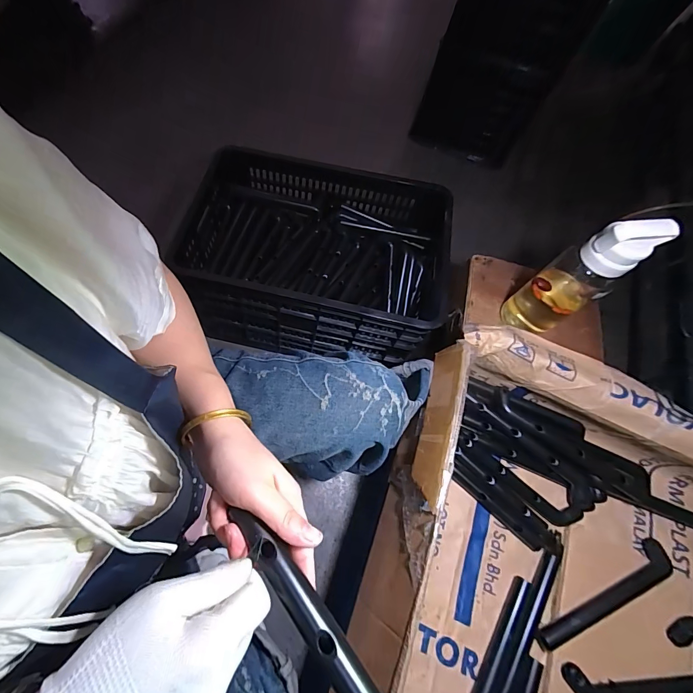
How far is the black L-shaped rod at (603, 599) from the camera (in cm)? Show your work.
Endpoints: (543, 651), (664, 549)
Real size: about 22.7 cm
Size in pixels = sqrt((664 - 543)^2 + (651 - 549)^2) = 158 px
Focal length: about 360 px
Distance from the camera = focal length * real size / size in pixels = 360 * 22.7 / 158 = 51.7 cm
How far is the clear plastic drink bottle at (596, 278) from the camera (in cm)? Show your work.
Endpoints: (504, 324), (670, 218)
Real size: about 33.2 cm
Size in pixels = sqrt((670 - 504)^2 + (324 - 218)^2) = 197 px
Distance from the camera = focal length * real size / size in pixels = 360 * 33.2 / 197 = 60.7 cm
